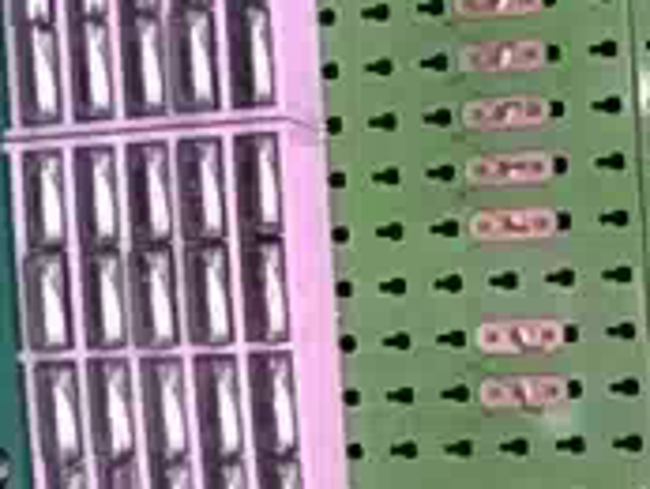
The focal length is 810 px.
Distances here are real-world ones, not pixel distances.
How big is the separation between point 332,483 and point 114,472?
0.176m

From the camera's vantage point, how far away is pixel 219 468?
2.045 feet

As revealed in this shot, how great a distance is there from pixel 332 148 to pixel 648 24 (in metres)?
0.300

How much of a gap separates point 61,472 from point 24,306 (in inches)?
5.09

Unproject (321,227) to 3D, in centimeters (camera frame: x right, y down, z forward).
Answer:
(-0.2, -1.5, 70.2)

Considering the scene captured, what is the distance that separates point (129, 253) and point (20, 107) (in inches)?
5.65

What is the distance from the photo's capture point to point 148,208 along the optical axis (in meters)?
0.619

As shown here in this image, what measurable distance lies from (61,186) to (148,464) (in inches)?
8.61

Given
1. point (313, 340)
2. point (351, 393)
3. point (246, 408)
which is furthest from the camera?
point (351, 393)

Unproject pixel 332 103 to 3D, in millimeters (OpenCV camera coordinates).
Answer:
(8, -129, 738)

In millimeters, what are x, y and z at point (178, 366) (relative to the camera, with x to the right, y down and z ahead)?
(-108, 90, 618)

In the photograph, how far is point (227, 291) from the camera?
60.5 centimetres

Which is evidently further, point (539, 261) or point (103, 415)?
point (539, 261)

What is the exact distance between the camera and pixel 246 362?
60.6 cm

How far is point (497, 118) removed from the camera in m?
0.710

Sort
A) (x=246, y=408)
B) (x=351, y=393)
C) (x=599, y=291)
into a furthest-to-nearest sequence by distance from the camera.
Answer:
(x=351, y=393) → (x=599, y=291) → (x=246, y=408)

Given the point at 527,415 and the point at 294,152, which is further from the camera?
the point at 527,415

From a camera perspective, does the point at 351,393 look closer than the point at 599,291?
No

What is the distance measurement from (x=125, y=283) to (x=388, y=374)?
25.7 cm

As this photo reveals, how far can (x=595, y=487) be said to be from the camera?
71.6cm

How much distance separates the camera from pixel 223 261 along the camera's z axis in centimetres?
60.2

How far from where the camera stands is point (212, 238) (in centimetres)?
60.3

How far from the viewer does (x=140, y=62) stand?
24.12 inches
